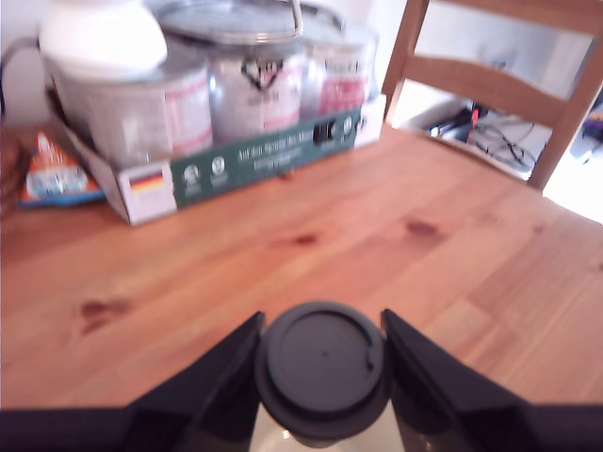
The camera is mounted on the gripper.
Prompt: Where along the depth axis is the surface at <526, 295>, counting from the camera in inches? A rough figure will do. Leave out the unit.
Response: 14

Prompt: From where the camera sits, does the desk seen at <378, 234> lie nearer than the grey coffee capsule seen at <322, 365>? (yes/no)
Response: no

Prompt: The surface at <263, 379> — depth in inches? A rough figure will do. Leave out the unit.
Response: 4

